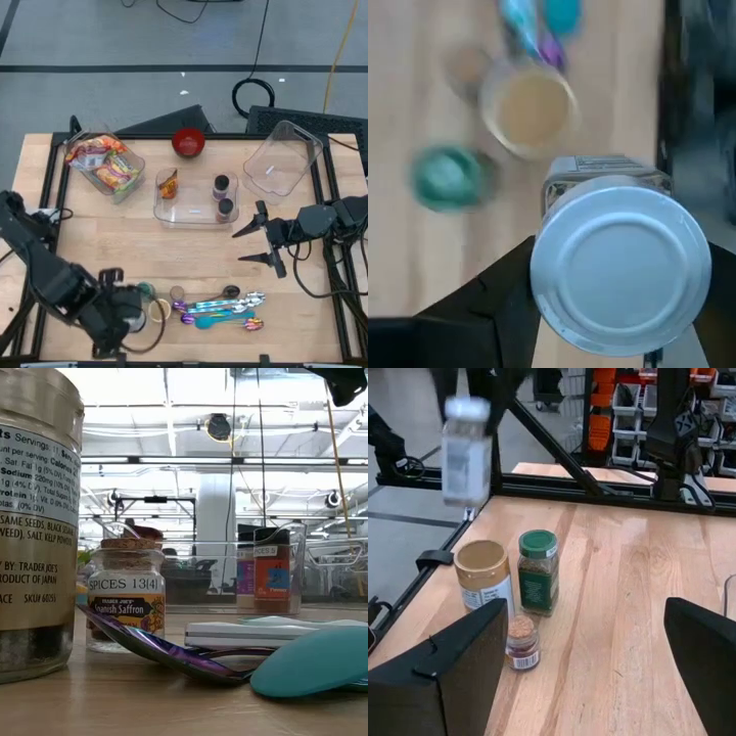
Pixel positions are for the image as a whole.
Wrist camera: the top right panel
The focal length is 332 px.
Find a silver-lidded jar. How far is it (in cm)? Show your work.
Pixel: (620, 270)
Opposite edges: (534, 241), (711, 274)
Apparent span = √((711 - 534)² + (274 - 241)²) = 180 px
Actual span ≈ 4.4 cm
Distance from the camera = focal length · actual span / apparent span = 332 · 4.4 / 180 = 8.1 cm
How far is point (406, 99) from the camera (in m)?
0.307
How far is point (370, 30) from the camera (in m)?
0.301
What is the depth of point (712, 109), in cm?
31.2
